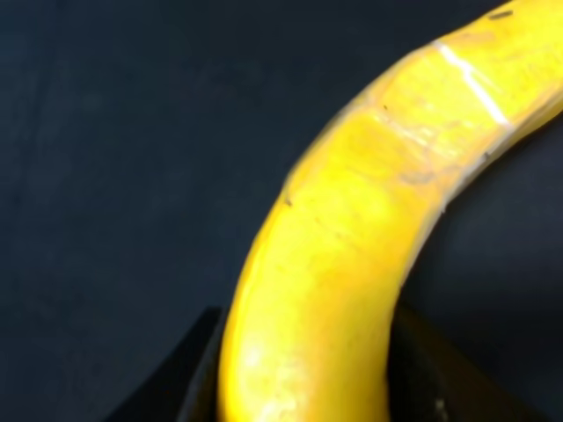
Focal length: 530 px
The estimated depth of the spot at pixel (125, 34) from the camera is 15 cm.
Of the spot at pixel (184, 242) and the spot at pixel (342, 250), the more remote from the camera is the spot at pixel (184, 242).
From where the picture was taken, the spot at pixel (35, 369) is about 15 cm away.
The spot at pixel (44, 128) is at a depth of 15 cm.
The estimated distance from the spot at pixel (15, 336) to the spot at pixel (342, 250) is 10 cm.
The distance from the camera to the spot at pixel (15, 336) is 15 cm.
